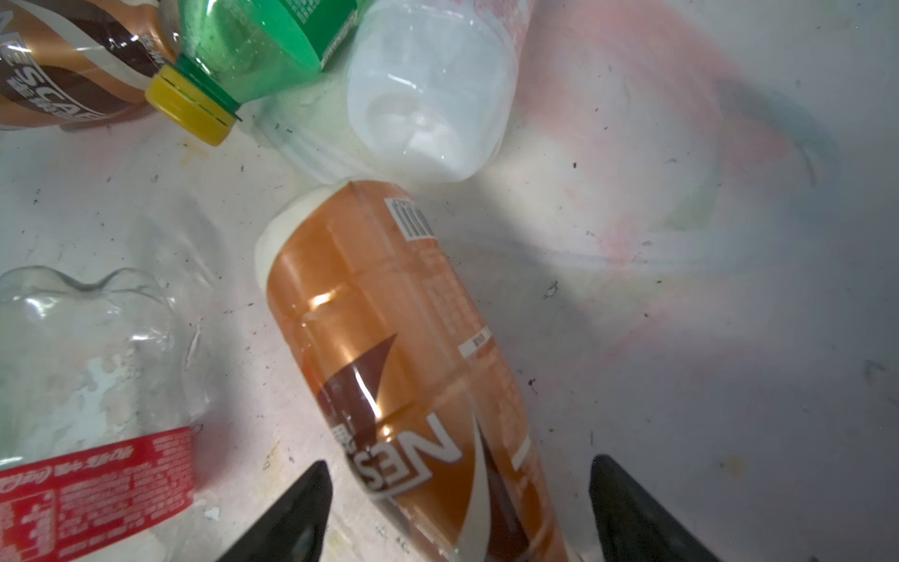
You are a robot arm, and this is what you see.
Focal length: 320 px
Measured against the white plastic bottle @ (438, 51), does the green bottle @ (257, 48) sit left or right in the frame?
left
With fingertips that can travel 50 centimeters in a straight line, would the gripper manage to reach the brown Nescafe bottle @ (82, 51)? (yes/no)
yes
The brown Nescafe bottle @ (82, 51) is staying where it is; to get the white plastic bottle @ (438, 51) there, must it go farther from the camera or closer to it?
farther
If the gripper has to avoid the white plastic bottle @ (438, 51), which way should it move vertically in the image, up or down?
down
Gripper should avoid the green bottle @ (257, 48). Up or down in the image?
down
